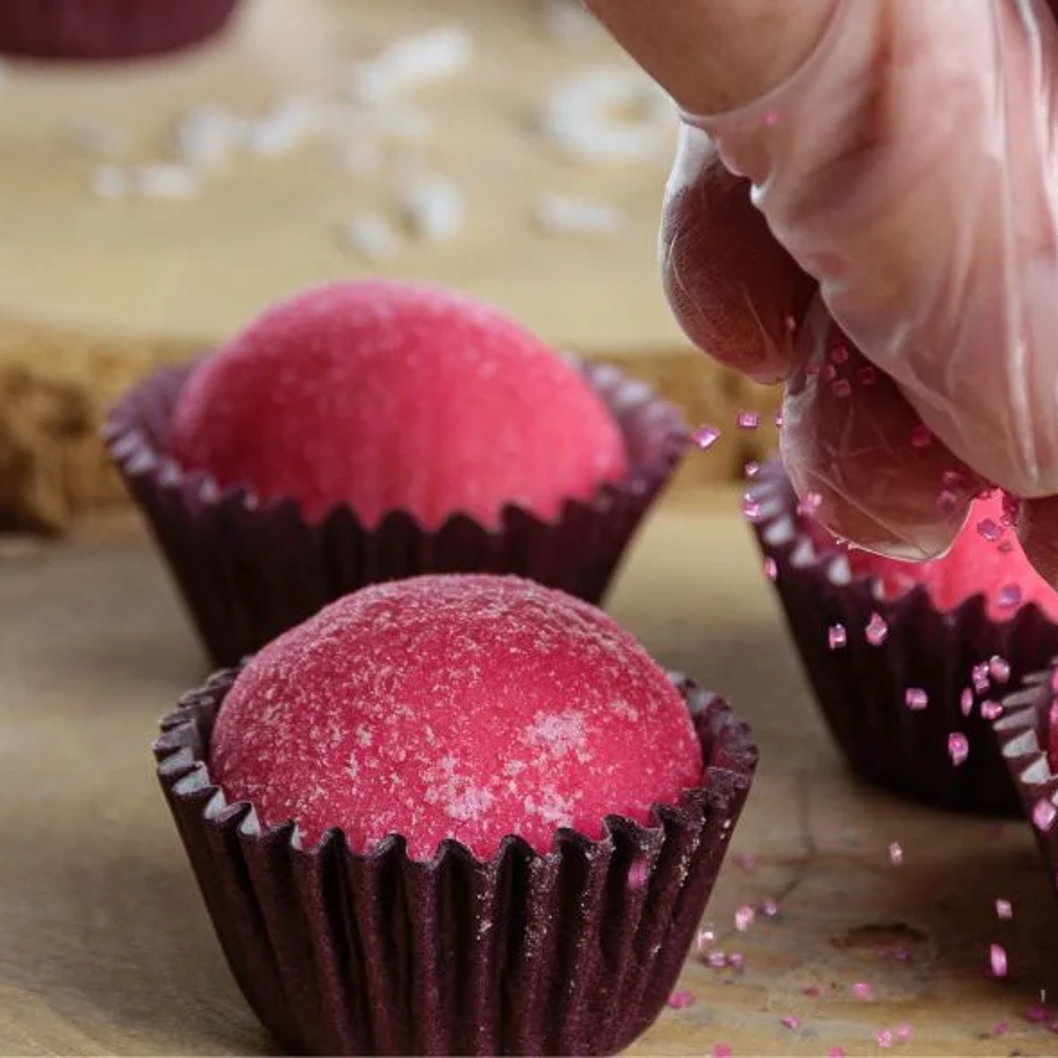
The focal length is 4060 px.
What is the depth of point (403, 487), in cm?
28.5
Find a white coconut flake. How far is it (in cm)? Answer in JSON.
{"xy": [609, 117], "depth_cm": 40.5}
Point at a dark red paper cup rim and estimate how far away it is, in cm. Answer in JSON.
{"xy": [608, 498], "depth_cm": 28.7}
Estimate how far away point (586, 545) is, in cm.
28.8
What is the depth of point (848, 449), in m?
0.216
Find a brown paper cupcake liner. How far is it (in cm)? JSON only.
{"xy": [342, 550], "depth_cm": 28.3}
